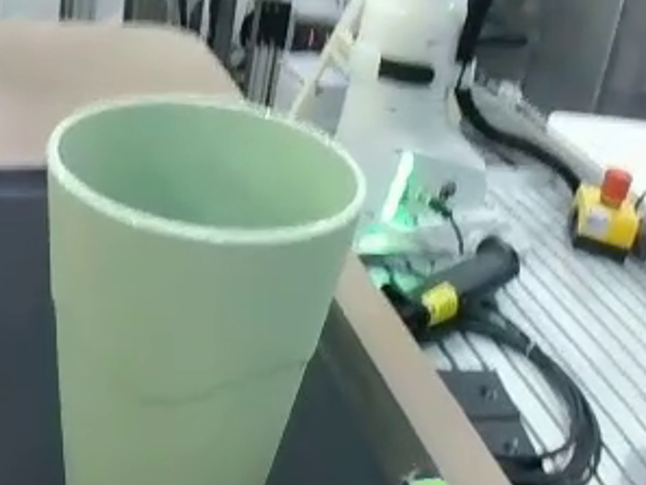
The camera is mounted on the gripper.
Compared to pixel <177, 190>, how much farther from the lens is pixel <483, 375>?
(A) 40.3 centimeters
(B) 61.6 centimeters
A
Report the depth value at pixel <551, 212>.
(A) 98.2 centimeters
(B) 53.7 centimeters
A
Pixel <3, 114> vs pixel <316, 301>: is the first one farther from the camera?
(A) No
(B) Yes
B
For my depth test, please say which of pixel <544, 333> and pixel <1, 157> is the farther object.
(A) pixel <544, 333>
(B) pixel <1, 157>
A
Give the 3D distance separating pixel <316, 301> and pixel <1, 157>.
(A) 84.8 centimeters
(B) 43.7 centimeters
B
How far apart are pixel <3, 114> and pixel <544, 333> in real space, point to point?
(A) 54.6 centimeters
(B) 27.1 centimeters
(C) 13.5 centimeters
A
